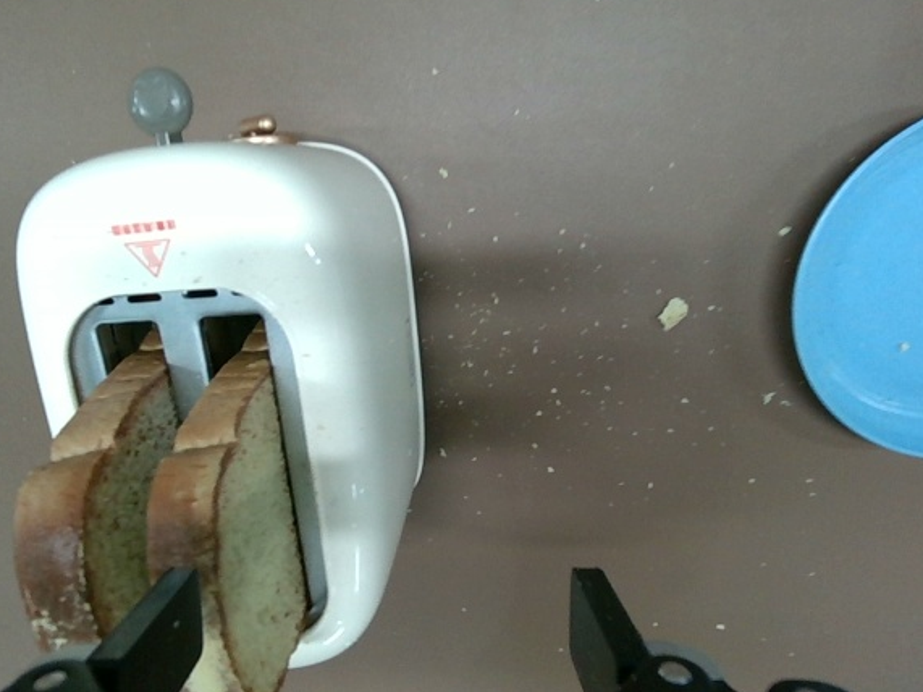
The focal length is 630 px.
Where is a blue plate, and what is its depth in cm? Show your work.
Position in the image: (865, 306)
Edges: (866, 162), (866, 437)
Size in pixels = 437 - 162 = 275 px
Real size ≈ 15.7 cm
Distance from the camera = focal length × real size / size in pixels = 630 × 15.7 / 275 = 36.0 cm
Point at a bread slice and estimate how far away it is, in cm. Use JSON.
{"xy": [222, 519], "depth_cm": 18.2}
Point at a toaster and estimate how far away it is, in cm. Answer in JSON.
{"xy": [201, 240], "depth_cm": 21.8}
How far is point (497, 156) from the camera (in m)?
0.358
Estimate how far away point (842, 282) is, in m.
0.348
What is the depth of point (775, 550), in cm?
40.9
